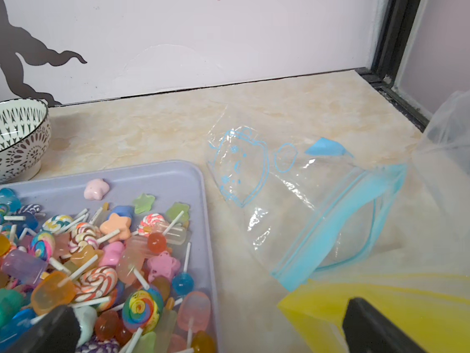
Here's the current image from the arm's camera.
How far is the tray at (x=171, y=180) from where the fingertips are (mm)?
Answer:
215
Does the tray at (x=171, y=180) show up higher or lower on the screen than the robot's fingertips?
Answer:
higher
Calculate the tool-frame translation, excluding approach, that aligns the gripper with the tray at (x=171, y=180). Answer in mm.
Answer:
left by 45, down by 65
